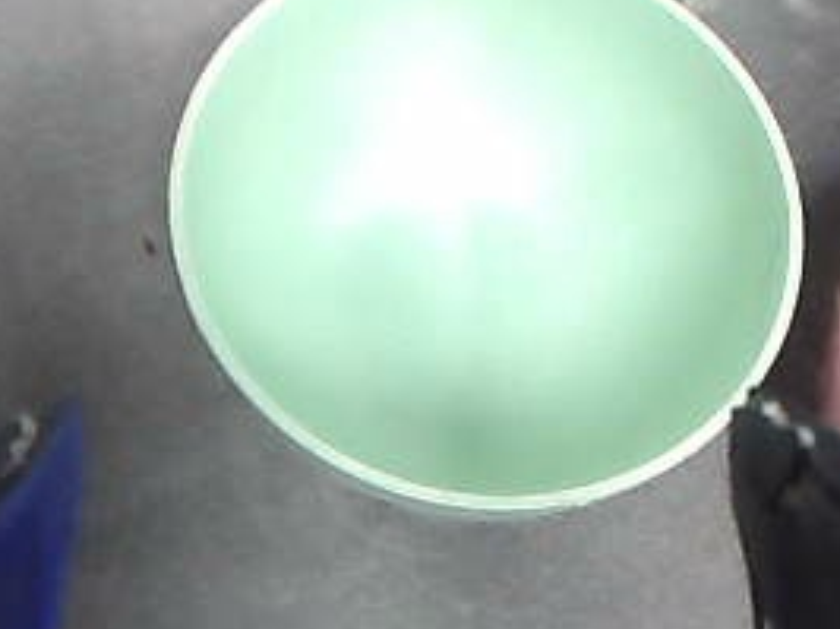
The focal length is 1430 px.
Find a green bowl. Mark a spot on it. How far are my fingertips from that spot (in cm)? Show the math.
Where the fingertips would meet: pixel (408, 440), depth ≈ 13.3 cm
Green bowl: pixel (487, 194), depth ≈ 41.7 cm
Forward = object depth - fingertip depth = 41.7 - 13.3 = 28.4 cm
Right of the fingertips ≈ 2.3 cm
Down from the fingertips ≈ -1.4 cm
Total distance = √(forward² + right² + down²) = √(28.4² + 2.3² + (-1.4)²) = 28.5 cm
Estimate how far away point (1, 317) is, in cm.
39.8
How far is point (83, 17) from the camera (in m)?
0.45
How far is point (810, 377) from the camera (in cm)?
41.0
